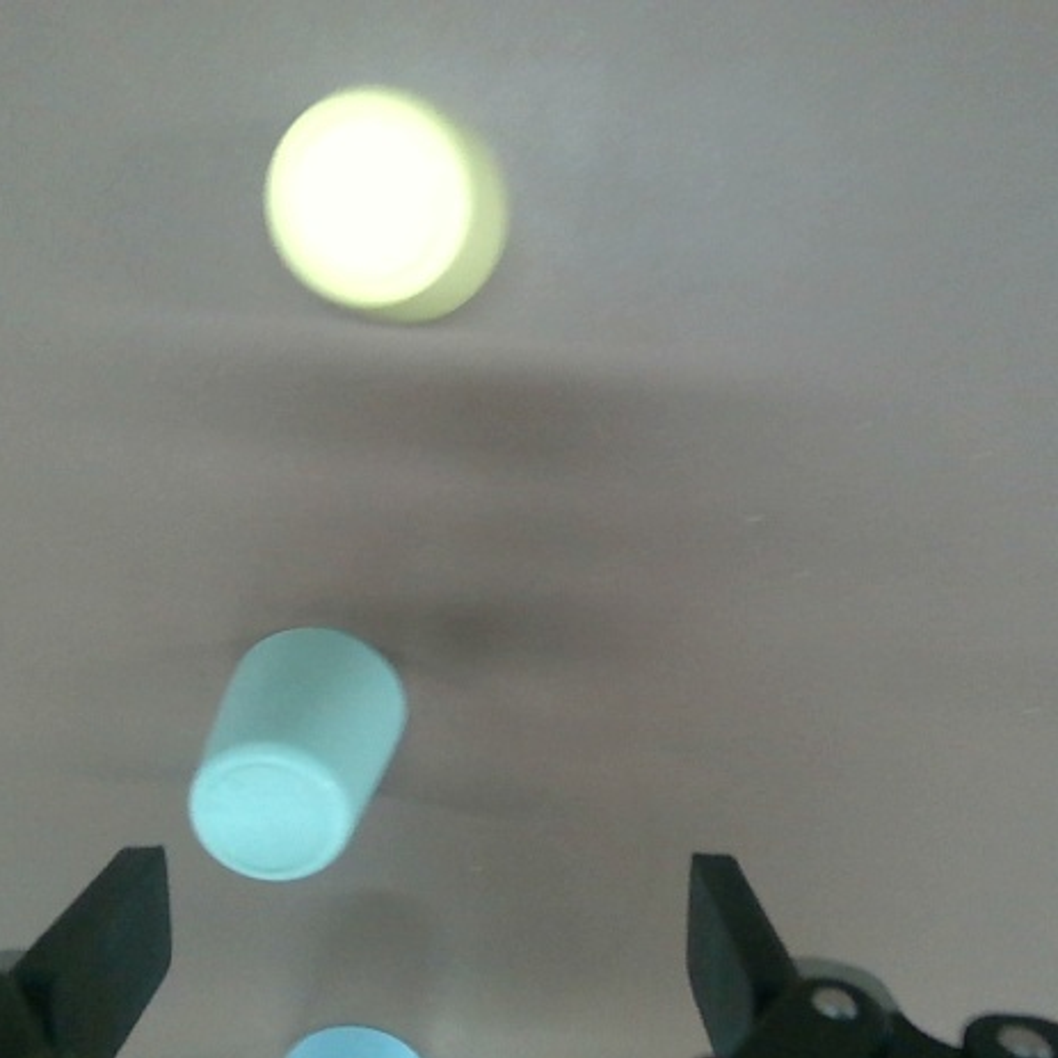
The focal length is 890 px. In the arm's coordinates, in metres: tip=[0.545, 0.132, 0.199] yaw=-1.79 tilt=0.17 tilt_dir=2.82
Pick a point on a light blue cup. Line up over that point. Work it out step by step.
Light blue cup: pixel (311, 718)
Going straight down, the gripper lands at: (473, 559)
Error right in the image ≈ -0.056 m
Error up in the image ≈ -0.040 m
Image right, in the arm's axes = (cos(yaw), sin(yaw)) = (cos(-1.79), sin(-1.79)) = (-0.217, -0.976)
Image up, in the arm's axes = (-sin(yaw), cos(yaw)) = (0.976, -0.217)
Move = error right * image right + error up * image up = -0.056 * (-0.217, -0.976) + (-0.040) * (0.976, -0.217) = (-0.027, 0.063) m
Goal = tip + move = (0.545, 0.132) + (-0.027, 0.063) = (0.518, 0.195) m
Distance to move = sqrt((-0.027)^2 + 0.063^2) = 0.069 m
Lined up before the move (within 0.02 m)? 0.069 >= 0.02, so no
